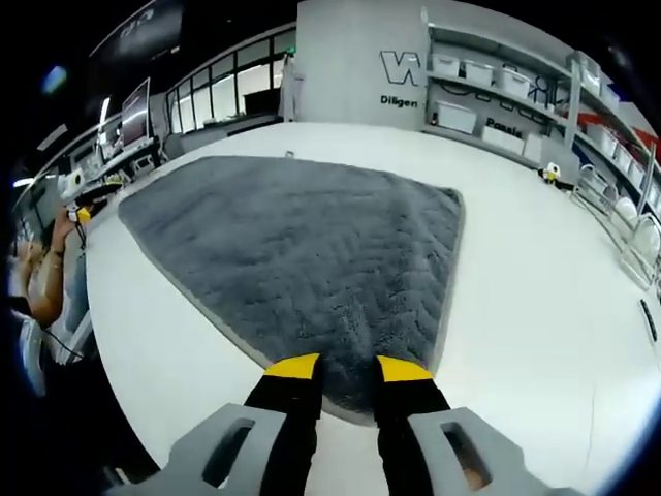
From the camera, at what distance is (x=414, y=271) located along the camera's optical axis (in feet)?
0.558

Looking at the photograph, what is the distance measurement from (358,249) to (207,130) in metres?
2.796

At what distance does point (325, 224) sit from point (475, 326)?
0.550 feet

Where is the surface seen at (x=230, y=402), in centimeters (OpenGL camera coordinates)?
(-6.5, -8.4, -9.4)

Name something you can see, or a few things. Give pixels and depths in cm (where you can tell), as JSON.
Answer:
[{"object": "white table", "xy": [537, 289]}, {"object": "grey towel", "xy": [310, 248], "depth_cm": 19.2}]

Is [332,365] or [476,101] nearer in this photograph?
[332,365]

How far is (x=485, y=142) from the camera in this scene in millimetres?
1550

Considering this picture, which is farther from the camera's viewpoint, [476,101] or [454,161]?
[476,101]

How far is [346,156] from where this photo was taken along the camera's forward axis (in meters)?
0.434

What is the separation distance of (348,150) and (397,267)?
411mm

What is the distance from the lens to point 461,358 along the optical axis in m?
0.117

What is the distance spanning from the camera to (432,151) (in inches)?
21.51

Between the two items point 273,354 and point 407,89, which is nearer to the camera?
point 273,354

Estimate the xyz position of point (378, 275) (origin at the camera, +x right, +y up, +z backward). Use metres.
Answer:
(0.027, -0.013, -0.168)

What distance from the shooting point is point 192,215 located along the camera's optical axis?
249 mm

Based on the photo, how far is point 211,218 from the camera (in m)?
0.239

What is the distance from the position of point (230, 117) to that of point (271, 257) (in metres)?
3.603

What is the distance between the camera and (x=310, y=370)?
8.8cm
